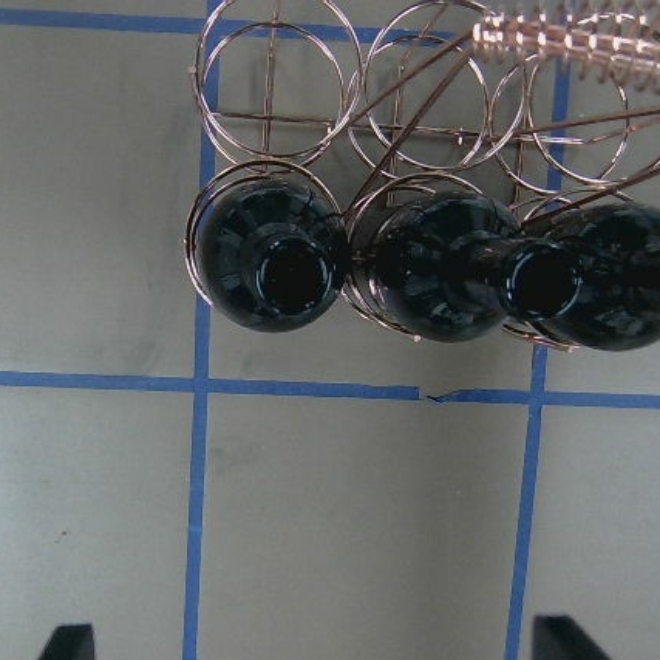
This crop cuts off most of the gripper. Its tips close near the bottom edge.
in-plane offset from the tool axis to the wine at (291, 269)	0.0 centimetres left, then 8.5 centimetres up
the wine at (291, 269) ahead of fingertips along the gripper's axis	8.5 centimetres
